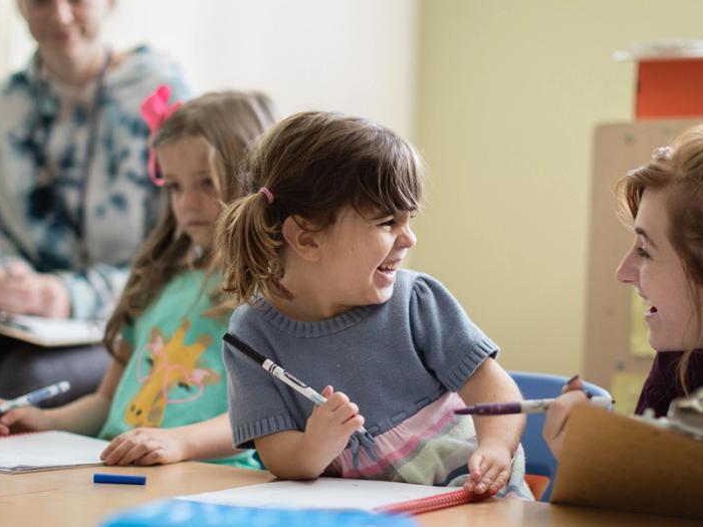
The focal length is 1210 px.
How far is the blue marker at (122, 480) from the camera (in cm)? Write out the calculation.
Opposite edges: (92, 478), (146, 481)
Physical span across the line of sight ≈ 5.5 cm
Apparent span = √((146 − 92)² + (481 − 478)²) = 54 px
Distance from the camera = focal length × physical span / apparent span = 1210 × 5.5 / 54 = 123.2 cm
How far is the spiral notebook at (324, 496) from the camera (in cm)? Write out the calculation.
Opposite edges: (215, 491), (465, 504)
Physical span across the line of sight ≈ 23.1 cm
Apparent span = √((465 − 215)² + (504 − 491)²) = 250 px
Distance from the camera = focal length × physical span / apparent span = 1210 × 23.1 / 250 = 111.8 cm
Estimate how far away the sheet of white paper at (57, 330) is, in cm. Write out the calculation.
Opposite edges: (0, 328), (103, 336)
Physical span across the line of sight ≈ 20.7 cm
Apparent span = √((103 − 0)² + (336 − 328)²) = 103 px
Distance from the camera = focal length × physical span / apparent span = 1210 × 20.7 / 103 = 243.2 cm
